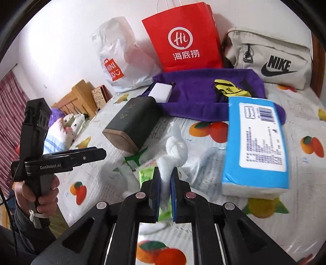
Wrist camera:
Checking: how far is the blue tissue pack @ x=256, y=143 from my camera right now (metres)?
0.12

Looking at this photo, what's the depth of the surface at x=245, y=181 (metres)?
0.11

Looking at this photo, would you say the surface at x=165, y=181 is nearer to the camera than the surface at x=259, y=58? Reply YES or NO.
YES

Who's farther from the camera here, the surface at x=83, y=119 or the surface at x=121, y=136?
surface at x=83, y=119

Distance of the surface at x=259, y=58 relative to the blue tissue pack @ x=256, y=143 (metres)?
0.32

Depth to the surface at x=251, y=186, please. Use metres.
0.10

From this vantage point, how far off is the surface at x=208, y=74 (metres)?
0.36

